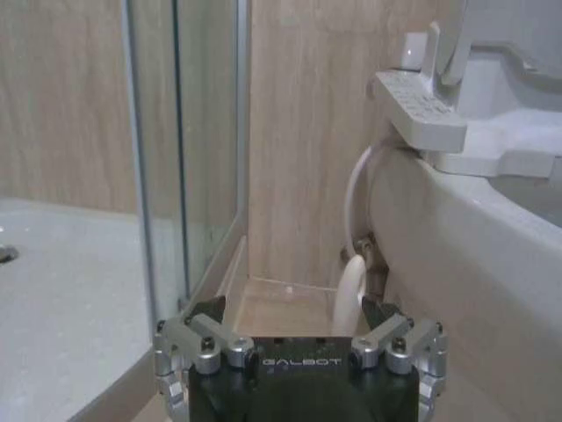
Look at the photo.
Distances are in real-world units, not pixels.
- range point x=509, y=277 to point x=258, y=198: 0.706m
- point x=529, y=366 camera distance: 0.315m
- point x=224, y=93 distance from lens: 0.749m
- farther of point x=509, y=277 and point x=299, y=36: point x=299, y=36
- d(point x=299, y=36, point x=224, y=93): 0.255m
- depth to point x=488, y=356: 0.363m
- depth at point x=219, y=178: 0.736m
